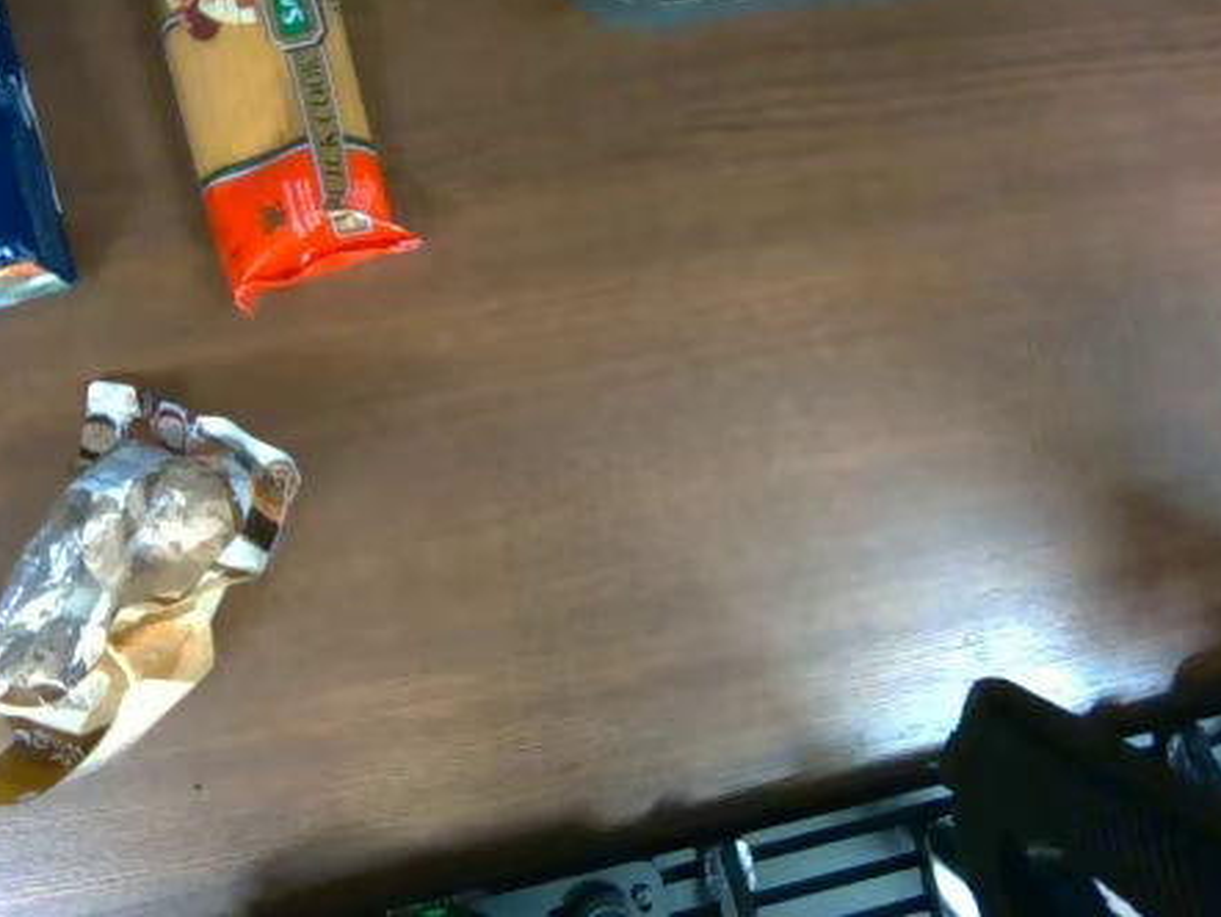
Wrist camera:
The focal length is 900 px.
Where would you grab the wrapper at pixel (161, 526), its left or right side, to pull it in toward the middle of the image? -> right
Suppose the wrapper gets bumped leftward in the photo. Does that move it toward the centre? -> no
